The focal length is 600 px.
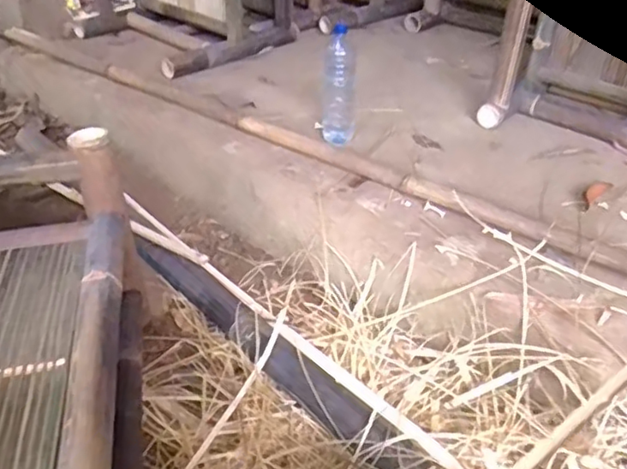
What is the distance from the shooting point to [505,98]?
66.63 inches

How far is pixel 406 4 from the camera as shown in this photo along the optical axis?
8.524ft

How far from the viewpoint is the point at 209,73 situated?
204.8 centimetres

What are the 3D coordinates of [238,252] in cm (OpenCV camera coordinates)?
(-19.3, 4.5, 153.9)

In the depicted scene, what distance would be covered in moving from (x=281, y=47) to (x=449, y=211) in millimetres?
1241

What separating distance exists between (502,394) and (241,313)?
0.54 m

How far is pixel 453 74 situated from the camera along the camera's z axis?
2085 millimetres

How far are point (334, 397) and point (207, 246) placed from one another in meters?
0.60

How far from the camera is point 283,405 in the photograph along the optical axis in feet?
3.80

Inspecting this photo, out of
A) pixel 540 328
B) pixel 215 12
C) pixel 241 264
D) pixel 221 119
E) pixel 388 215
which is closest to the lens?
pixel 540 328

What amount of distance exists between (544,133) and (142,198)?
114.2cm

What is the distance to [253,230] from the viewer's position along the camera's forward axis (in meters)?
1.68

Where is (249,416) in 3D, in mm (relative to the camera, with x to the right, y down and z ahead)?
(-120, 344, 1127)

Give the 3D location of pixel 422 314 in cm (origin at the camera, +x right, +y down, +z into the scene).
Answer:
(22.9, 16.8, 125.3)

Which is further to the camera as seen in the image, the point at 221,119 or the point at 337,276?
the point at 221,119

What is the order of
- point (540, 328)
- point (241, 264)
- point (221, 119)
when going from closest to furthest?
point (540, 328)
point (241, 264)
point (221, 119)

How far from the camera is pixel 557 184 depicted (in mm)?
1465

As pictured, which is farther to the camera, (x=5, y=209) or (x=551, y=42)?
(x=551, y=42)

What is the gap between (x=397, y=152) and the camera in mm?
1599

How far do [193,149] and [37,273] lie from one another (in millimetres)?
805

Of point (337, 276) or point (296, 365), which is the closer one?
point (296, 365)

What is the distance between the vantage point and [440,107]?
6.013 feet

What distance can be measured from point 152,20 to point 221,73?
0.66 meters
